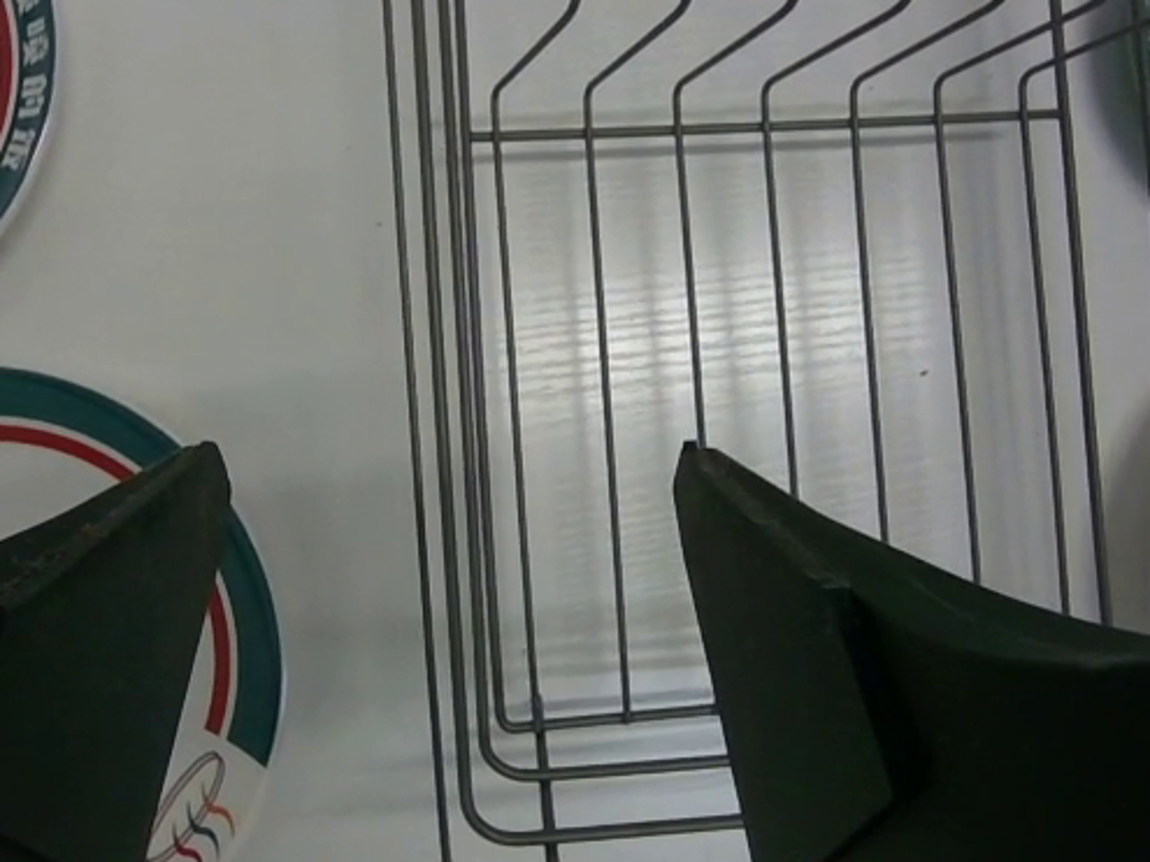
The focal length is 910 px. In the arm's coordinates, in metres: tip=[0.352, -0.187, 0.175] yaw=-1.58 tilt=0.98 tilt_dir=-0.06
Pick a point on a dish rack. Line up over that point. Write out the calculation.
Dish rack: at (786, 175)
Going straight down, the gripper lands at: (430, 464)
Gap right in the image ~ 0.126 m
Gap up in the image ~ 0.100 m
Image right, in the arm's axes = (cos(yaw), sin(yaw)) = (cos(-1.58), sin(-1.58)) = (-0.009, -1.000)
Image up, in the arm's axes = (-sin(yaw), cos(yaw)) = (1.000, -0.009)
Move = gap right * image right + gap up * image up = 0.126 * (-0.009, -1.000) + 0.100 * (1.000, -0.009) = (0.099, -0.127) m
New position = tip + move = (0.352, -0.187) + (0.099, -0.127) = (0.451, -0.314) m
Distance to move = sqrt(0.099**2 + (-0.127)**2) = 0.161 m
Lined up before moving (within 0.02 m)? 0.161 >= 0.02, so no
